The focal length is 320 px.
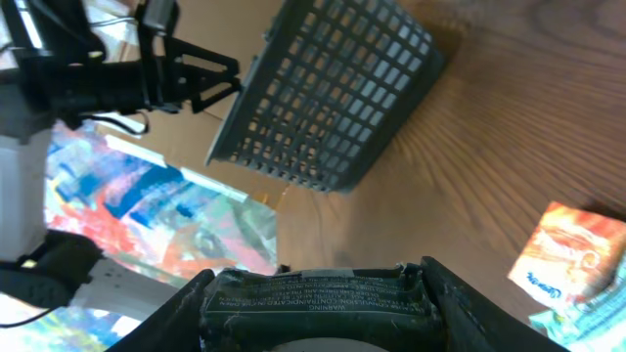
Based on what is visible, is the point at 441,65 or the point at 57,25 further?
the point at 441,65

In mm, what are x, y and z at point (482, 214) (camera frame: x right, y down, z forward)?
(182, 42, 334)

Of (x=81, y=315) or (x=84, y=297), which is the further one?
(x=81, y=315)

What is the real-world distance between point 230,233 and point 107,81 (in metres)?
0.836

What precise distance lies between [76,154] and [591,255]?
116.4 cm

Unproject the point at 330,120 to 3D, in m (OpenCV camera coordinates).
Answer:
(0.034, -0.092, 0.541)

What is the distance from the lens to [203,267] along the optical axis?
3.832 ft

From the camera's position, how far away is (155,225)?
1.079 metres

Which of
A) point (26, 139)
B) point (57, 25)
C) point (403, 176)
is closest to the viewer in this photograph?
point (57, 25)

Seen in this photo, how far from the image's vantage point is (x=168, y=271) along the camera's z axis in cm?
116.1

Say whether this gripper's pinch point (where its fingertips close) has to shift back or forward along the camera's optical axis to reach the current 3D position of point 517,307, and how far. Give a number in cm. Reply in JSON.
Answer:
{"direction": "forward", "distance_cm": 17.0}

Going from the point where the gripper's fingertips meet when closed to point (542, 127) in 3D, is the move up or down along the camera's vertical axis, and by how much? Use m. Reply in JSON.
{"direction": "up", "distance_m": 0.082}

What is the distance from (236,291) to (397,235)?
0.399 m

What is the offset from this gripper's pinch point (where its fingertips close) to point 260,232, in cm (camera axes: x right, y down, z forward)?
(-17.7, 17.2, 104.5)

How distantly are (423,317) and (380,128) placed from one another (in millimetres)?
511

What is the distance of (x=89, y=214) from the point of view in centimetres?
103.2

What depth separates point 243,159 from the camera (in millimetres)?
560

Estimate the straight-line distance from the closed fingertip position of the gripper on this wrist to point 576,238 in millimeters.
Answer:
226

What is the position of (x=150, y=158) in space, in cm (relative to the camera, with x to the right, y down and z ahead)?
(-49.2, -4.9, 97.3)

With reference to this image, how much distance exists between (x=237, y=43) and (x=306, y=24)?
0.448m

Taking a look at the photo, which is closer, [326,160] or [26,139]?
[26,139]

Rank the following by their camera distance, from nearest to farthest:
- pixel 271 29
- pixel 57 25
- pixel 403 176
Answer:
pixel 57 25 < pixel 271 29 < pixel 403 176

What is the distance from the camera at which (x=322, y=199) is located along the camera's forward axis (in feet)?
2.458

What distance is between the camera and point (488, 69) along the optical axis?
41.9cm

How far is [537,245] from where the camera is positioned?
0.796 feet

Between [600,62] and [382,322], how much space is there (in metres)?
0.359

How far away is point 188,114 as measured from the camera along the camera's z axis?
929 mm
